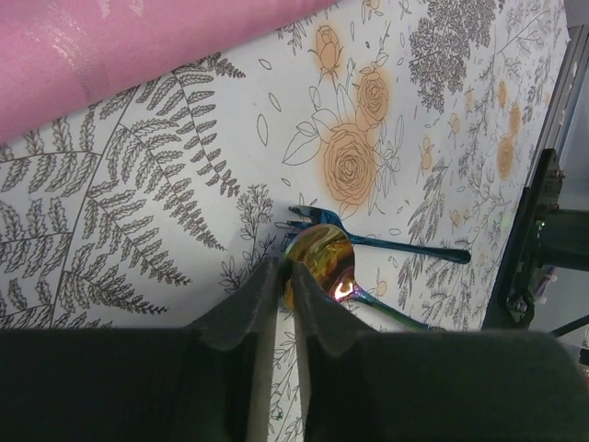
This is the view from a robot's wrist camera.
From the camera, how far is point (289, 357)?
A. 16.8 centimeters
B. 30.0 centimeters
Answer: A
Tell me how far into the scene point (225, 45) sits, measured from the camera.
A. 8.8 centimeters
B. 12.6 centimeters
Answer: B
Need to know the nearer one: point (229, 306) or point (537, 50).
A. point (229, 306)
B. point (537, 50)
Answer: A
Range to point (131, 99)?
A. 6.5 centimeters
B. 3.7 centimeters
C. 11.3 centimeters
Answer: C
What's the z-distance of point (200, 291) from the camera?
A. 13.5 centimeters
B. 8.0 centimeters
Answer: A
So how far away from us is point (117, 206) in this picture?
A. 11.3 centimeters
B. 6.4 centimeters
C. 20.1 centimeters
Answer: A
